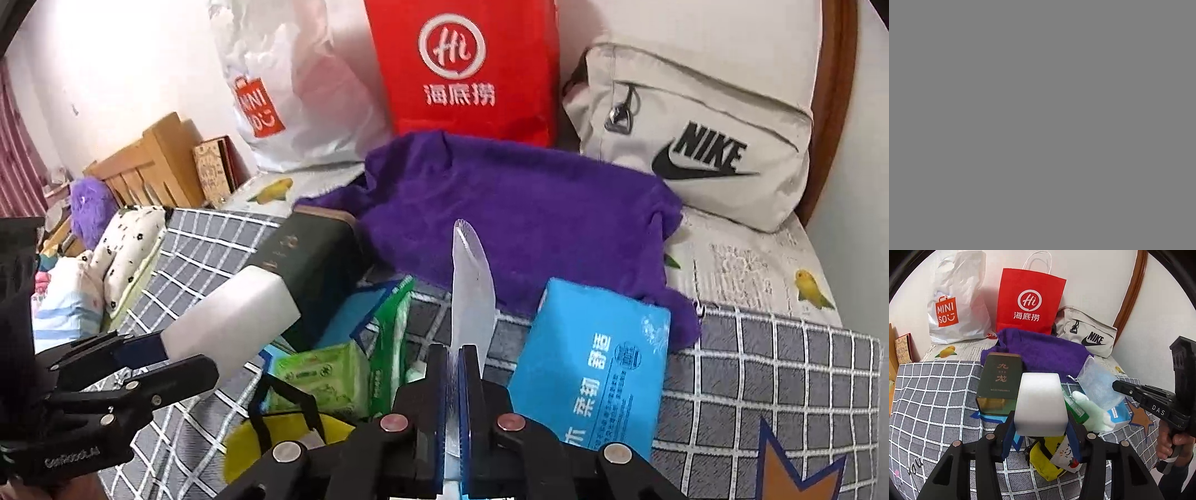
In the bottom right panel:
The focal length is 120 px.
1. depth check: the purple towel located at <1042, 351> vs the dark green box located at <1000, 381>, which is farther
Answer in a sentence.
Of the purple towel located at <1042, 351> and the dark green box located at <1000, 381>, the more distant from the viewpoint is the purple towel.
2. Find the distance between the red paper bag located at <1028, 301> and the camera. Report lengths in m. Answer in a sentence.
The camera is separated from the red paper bag located at <1028, 301> by 0.34 m.
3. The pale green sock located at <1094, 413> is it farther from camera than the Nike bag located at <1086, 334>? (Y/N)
N
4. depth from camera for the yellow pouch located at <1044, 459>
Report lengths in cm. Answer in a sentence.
The distance between the lens and the yellow pouch located at <1044, 459> is 15 cm.
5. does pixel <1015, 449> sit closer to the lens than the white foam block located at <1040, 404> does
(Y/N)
N
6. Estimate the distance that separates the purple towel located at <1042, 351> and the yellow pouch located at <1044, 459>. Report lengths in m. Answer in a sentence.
The purple towel located at <1042, 351> and the yellow pouch located at <1044, 459> sit about 0.33 m from each other.
